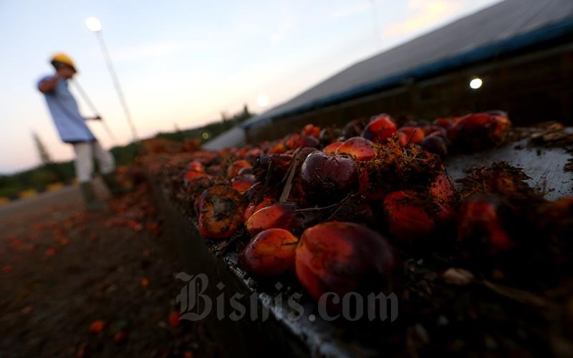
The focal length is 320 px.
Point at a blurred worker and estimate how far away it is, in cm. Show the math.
Pixel: (76, 131)
Opposite edges: (51, 61), (102, 207)
Apparent size = sqrt((102 - 51)**2 + (207 - 61)**2) = 155 px
Actual size ~ 166.0 cm
Distance from the camera = focal length * actual size / apparent size = 320 * 166.0 / 155 = 342.7 cm
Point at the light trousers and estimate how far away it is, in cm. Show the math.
Pixel: (88, 160)
Opposite edges: (75, 159), (114, 161)
Apparent size = sqrt((114 - 75)**2 + (161 - 159)**2) = 39 px
Actual size ~ 44.4 cm
Distance from the camera = focal length * actual size / apparent size = 320 * 44.4 / 39 = 364.3 cm
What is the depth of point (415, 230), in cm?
69.1
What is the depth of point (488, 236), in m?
0.617
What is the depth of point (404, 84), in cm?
270.9
